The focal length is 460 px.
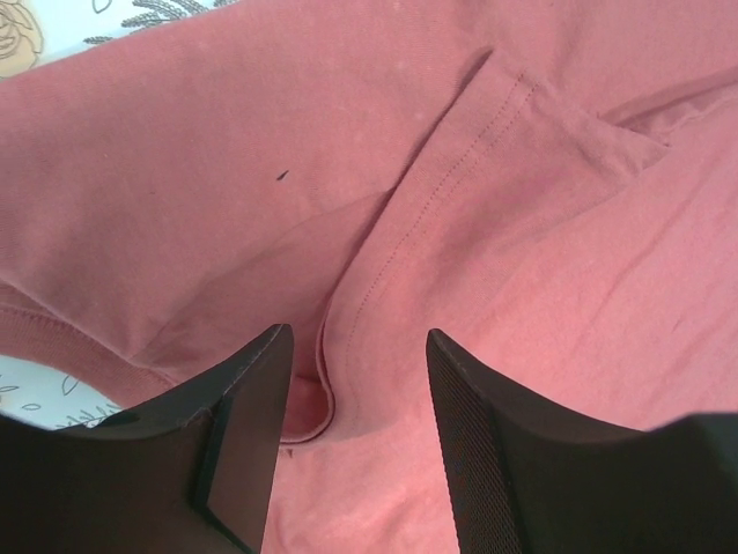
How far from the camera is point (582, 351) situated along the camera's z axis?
0.242 metres

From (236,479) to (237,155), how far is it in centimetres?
11.0

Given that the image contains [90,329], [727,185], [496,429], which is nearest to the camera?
[496,429]

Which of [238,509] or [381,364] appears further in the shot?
[381,364]

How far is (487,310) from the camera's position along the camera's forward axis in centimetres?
21.6

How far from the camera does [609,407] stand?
0.264 m

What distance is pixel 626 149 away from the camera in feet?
0.657

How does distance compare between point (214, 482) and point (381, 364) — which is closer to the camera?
point (214, 482)

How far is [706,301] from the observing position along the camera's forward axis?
255 mm

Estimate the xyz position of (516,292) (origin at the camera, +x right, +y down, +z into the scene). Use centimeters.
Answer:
(7.0, 0.7, 21.7)

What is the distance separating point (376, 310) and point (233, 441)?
0.381 feet

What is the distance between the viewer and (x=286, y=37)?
15.1cm

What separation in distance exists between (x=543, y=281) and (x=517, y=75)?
3.70 inches

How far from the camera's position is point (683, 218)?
229 millimetres

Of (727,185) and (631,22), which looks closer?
(631,22)

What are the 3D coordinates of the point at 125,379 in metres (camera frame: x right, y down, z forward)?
(-0.095, 0.040, 0.174)

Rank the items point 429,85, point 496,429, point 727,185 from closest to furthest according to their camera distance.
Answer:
point 496,429
point 429,85
point 727,185

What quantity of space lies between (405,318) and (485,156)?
7.6 centimetres

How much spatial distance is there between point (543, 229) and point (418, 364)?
85 mm

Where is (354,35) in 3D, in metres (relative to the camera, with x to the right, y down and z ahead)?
(-0.005, -0.085, 0.159)

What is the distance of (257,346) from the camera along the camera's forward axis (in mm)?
120

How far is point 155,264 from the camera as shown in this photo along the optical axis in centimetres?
15.2

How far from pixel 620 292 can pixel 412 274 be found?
0.118 meters
